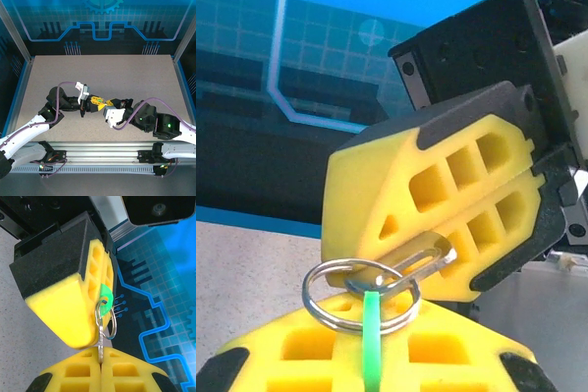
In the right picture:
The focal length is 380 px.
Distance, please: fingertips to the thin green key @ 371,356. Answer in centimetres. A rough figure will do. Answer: 3
